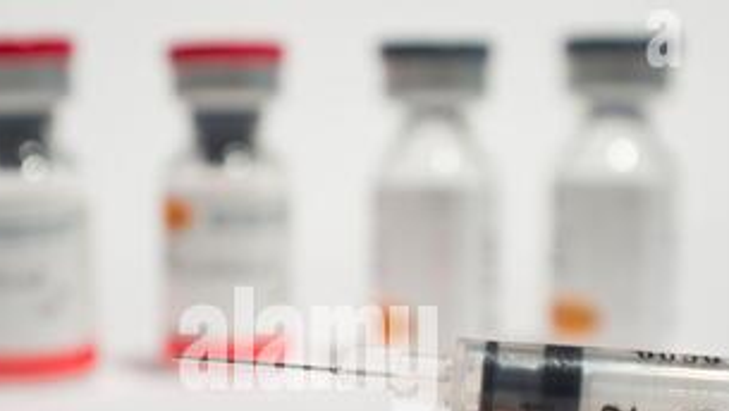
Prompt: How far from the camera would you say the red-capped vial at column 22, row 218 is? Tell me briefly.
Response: That's 20.9cm.

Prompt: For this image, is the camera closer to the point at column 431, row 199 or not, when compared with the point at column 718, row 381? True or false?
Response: False.

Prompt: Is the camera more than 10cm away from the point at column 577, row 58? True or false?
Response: True.

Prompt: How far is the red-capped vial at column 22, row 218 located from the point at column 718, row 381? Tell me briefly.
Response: About 7.6cm.

